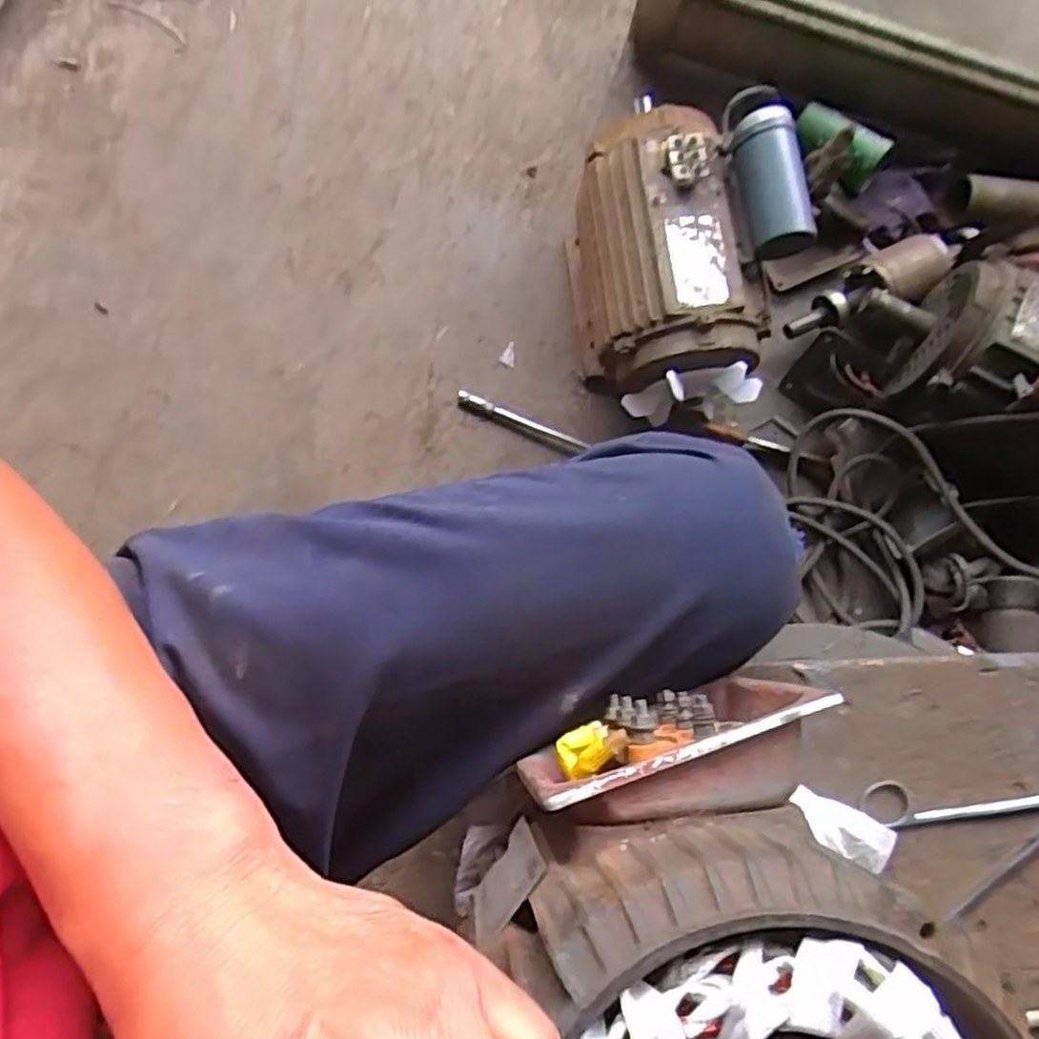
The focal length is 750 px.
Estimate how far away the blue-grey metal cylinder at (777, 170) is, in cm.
67.0
